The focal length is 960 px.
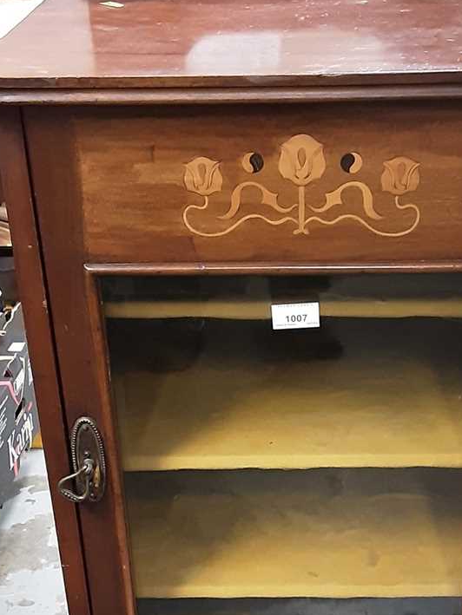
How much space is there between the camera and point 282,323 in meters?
1.02

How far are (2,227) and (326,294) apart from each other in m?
1.79

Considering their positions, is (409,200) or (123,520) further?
(123,520)

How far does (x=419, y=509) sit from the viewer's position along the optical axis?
1.21 metres

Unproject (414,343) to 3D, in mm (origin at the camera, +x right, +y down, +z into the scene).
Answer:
(216, 42, 1121)

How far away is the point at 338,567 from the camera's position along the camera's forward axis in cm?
121

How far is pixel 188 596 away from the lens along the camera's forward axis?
3.90 feet

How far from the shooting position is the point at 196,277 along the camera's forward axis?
3.19ft

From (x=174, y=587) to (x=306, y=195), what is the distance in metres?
0.55

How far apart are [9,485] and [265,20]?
1232 millimetres

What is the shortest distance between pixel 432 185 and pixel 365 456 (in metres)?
0.36

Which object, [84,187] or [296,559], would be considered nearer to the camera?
[84,187]

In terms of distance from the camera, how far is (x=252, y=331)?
1.08 metres

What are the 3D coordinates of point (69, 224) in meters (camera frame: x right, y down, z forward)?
(-0.15, -0.08, 0.93)

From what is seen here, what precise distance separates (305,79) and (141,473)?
50cm

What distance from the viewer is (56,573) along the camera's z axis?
1908 mm

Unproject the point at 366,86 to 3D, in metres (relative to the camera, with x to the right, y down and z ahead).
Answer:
(0.12, -0.19, 0.85)

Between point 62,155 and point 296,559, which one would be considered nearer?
point 62,155

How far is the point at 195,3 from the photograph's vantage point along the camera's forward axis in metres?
1.17

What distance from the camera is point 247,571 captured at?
121 cm

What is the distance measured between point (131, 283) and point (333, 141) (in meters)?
0.24
